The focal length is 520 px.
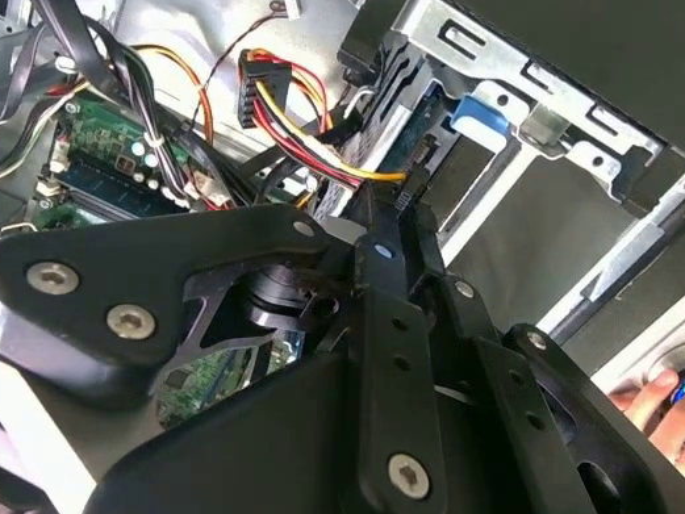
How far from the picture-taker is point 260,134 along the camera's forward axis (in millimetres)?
324

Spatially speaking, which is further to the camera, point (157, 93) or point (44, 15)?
point (157, 93)

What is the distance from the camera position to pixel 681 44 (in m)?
0.121

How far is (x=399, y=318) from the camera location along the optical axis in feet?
0.308

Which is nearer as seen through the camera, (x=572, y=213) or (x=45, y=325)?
(x=45, y=325)

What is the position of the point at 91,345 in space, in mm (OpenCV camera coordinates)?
(-32, 11, 67)

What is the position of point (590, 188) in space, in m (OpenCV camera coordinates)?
(0.104, -0.029, 0.215)

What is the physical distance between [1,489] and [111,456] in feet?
1.170

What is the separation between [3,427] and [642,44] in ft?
0.495

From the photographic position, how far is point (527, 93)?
136mm

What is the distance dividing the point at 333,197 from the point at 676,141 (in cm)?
12.0

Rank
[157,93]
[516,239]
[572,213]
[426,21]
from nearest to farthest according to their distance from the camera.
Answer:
[426,21] < [572,213] < [516,239] < [157,93]

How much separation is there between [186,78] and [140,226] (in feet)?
0.794

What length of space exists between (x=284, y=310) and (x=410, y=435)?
0.167ft

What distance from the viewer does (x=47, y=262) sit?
0.075 metres

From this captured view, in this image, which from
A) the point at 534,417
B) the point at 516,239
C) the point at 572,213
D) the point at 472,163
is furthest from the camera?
the point at 516,239

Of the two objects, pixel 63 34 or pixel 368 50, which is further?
pixel 63 34

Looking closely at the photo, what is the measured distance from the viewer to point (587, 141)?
0.495 feet

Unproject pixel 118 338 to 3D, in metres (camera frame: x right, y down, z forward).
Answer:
(-0.029, 0.011, 0.069)

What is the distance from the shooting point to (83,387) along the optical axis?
0.224 ft

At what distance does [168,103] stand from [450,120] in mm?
214

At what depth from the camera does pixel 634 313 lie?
16.4cm

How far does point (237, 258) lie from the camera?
0.095 metres
